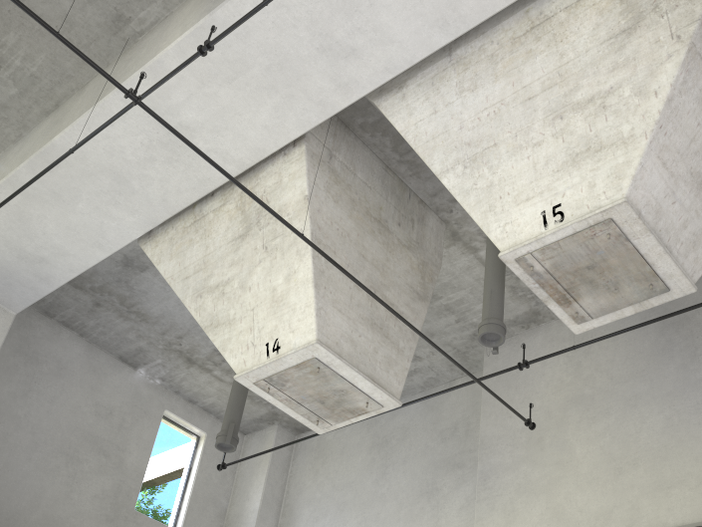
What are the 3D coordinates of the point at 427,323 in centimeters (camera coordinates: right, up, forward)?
(105, -82, 1189)

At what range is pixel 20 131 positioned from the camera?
10.3 m

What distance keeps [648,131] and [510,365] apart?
5.73 m

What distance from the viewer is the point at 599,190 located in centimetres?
640

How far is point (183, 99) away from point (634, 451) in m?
5.99

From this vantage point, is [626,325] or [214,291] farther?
[626,325]

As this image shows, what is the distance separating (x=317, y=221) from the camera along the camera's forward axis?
27.8 feet

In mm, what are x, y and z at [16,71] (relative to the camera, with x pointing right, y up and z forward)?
(-3471, 1976, 9635)

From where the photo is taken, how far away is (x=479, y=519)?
10322 mm

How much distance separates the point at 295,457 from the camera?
14387 mm

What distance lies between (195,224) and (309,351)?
8.30ft

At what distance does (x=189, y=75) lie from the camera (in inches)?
329

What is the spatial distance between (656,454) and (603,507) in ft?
2.67

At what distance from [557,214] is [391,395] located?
2633 millimetres

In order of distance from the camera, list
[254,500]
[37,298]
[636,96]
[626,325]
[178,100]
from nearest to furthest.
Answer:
[636,96], [178,100], [626,325], [37,298], [254,500]

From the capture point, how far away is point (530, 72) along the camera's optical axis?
23.7 ft

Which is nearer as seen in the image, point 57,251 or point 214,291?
point 214,291

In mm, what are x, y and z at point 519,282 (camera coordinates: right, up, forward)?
(2131, -239, 10996)

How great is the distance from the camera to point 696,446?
888cm

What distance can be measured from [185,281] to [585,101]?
4.72m

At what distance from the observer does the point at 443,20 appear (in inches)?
297

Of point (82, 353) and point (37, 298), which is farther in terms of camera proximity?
point (82, 353)

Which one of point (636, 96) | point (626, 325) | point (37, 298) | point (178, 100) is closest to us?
point (636, 96)
